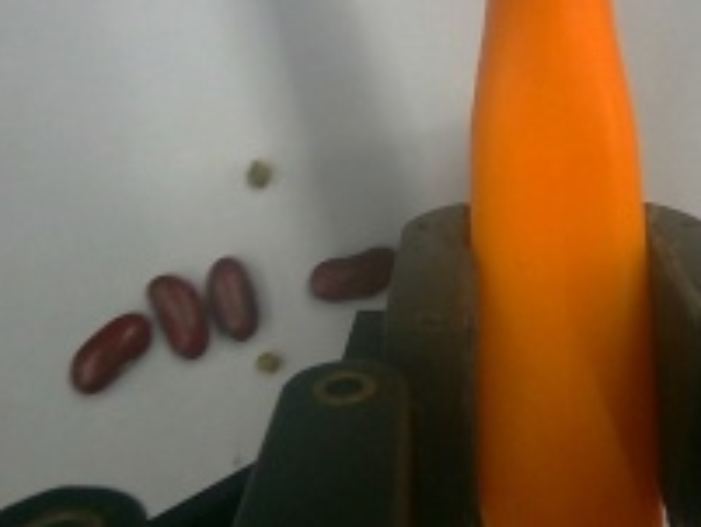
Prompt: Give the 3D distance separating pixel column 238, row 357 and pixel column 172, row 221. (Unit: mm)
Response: 28

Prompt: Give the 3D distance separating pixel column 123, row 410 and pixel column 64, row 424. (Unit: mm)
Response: 9

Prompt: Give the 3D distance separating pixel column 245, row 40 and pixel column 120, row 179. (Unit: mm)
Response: 36

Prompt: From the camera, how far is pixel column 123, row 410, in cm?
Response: 14

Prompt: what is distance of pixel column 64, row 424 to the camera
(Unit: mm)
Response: 138

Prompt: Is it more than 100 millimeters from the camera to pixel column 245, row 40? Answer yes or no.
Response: yes

